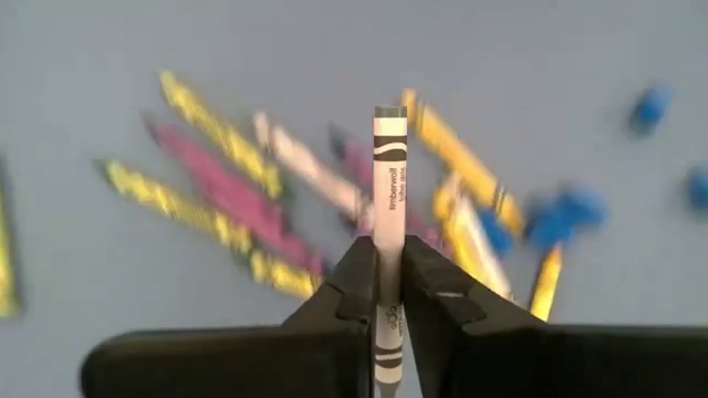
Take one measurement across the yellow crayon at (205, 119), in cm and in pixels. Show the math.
Actual size ≈ 8.9 cm
Edge pixels: (159, 77), (283, 190)
Size in the image = √((283 − 159)² + (190 − 77)²) = 168 px
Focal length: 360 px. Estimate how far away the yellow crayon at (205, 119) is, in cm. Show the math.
Depth = focal length × actual size ÷ size in the image = 360 × 8.9 ÷ 168 = 19.1 cm
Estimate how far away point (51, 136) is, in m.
0.188
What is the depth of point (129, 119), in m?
0.188
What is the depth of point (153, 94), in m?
0.189
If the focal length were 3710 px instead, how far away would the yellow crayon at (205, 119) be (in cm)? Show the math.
Depth = focal length × actual size ÷ size in the image = 3710 × 8.9 ÷ 168 = 196.5 cm
